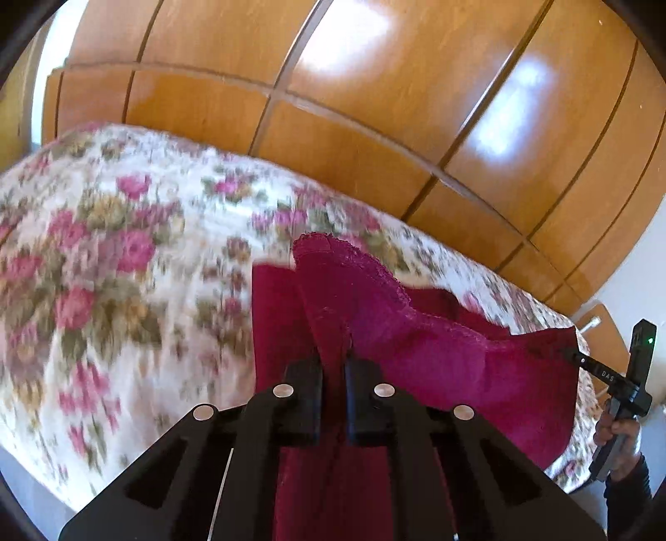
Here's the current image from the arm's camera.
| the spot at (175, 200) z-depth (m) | 0.273 |
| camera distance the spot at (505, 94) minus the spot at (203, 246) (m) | 0.110 |
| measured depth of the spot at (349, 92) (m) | 0.414 |
